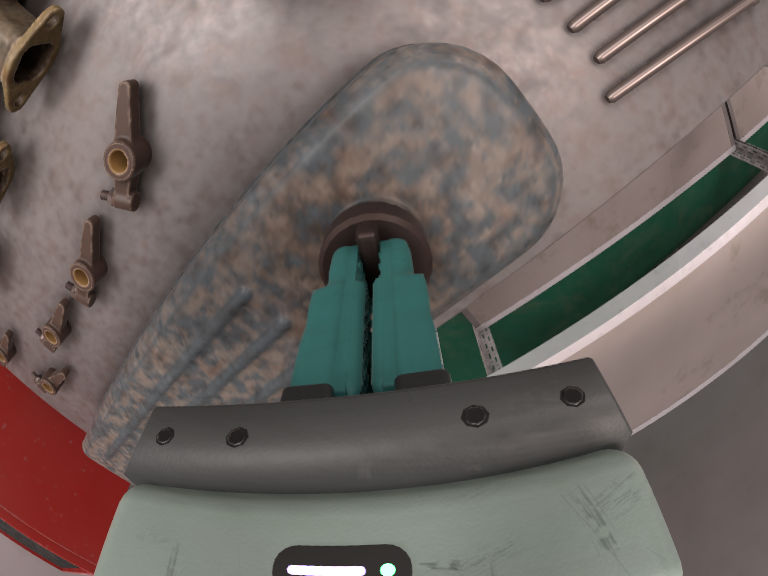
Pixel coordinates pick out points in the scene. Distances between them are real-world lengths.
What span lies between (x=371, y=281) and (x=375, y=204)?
32 mm

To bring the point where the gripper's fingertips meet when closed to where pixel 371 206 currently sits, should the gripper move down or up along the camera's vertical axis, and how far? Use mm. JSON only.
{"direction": "up", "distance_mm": 27}

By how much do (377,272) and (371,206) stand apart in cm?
2.8

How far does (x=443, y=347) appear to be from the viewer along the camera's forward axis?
4.422 feet

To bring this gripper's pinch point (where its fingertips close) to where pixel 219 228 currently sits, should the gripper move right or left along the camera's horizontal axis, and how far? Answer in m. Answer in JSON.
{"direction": "left", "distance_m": 0.081}

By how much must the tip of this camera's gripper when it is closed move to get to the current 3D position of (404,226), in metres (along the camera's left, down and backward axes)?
(-0.011, -0.018, 0.009)

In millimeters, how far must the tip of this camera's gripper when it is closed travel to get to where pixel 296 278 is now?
52

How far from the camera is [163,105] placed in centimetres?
19.6

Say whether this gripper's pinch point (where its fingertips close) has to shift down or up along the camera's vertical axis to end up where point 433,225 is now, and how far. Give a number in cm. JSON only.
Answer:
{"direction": "up", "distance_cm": 2.3}

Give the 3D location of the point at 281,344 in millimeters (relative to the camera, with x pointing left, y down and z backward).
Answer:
(59, 33, -210)

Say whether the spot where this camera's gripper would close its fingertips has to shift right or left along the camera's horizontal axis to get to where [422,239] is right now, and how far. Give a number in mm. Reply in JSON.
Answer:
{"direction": "right", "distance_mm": 19}

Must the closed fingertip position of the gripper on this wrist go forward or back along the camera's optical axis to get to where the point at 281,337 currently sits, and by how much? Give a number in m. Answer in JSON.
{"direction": "forward", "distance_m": 0.053}

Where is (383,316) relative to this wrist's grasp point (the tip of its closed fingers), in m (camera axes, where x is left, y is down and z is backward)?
(-0.003, 0.014, 0.049)

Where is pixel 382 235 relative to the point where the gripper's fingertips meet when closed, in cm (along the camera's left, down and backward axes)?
(-0.3, -1.4, 0.7)

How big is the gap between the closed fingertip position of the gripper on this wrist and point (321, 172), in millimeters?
50

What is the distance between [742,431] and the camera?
0.61 m

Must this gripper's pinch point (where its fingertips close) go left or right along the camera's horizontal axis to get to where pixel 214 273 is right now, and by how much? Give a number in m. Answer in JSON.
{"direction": "left", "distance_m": 0.086}

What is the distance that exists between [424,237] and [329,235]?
38 mm

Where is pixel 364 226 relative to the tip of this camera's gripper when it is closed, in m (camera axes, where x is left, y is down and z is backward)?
(0.004, -0.017, 0.013)

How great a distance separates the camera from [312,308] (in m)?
0.11
